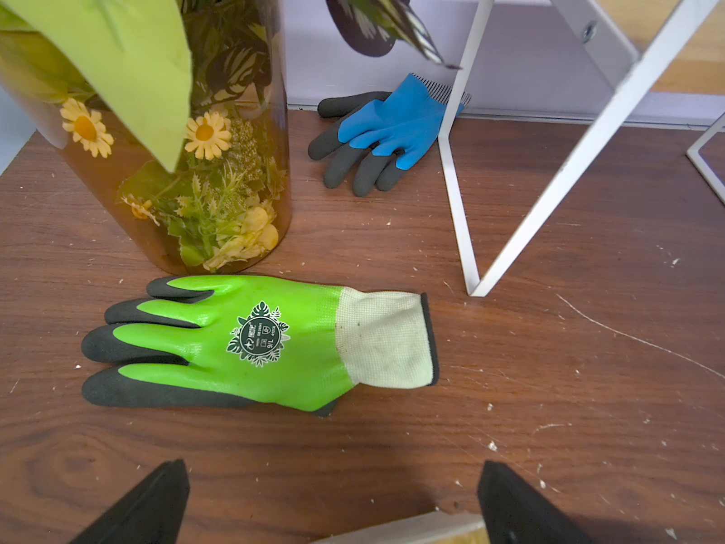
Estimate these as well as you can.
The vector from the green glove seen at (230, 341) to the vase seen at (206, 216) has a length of 0.081m.
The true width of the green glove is 0.088m.
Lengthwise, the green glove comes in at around 0.240m.
